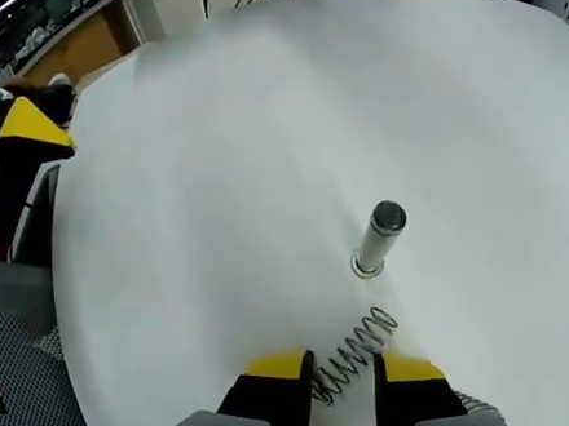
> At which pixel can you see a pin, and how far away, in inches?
[379, 235], 3in
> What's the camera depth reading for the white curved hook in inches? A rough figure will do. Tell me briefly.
I don't see the white curved hook anywhere in the frame.
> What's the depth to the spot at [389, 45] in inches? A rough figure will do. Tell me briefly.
9in or so.
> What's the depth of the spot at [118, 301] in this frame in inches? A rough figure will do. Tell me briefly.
Somewhere near 6in.
